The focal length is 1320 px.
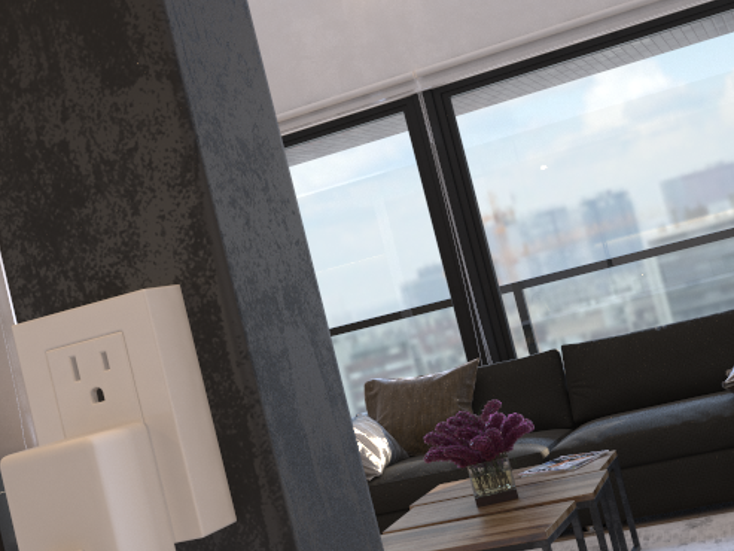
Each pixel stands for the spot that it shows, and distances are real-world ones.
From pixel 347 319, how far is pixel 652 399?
1.73 m

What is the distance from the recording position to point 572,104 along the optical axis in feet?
21.1

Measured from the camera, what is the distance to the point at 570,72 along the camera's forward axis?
6.42 m

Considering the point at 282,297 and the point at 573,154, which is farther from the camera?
the point at 573,154

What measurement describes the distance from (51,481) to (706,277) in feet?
19.8

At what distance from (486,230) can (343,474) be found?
6037mm

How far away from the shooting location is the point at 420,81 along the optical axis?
6550mm

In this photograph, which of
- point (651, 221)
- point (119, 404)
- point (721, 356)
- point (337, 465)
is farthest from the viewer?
point (651, 221)

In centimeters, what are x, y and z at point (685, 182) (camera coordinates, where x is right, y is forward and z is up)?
(148, 627, 43)

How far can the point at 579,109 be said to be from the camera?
6.41 m

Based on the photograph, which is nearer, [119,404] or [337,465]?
[119,404]

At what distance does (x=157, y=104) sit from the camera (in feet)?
1.70

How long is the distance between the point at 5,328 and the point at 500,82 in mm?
3091

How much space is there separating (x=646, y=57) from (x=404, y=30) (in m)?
1.17

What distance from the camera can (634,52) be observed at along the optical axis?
632 centimetres

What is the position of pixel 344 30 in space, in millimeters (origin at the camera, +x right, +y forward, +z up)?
(-115, 6670, 1237)

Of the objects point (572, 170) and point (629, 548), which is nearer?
point (629, 548)

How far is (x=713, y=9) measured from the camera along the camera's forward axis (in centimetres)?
619

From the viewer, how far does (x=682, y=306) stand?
248 inches

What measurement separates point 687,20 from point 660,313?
1.37 metres

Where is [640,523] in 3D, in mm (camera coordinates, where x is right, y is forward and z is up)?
(1043, 5142, -948)

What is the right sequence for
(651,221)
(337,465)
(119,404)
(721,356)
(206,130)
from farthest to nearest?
(651,221) → (721,356) → (337,465) → (206,130) → (119,404)

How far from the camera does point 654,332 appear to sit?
5.81 meters
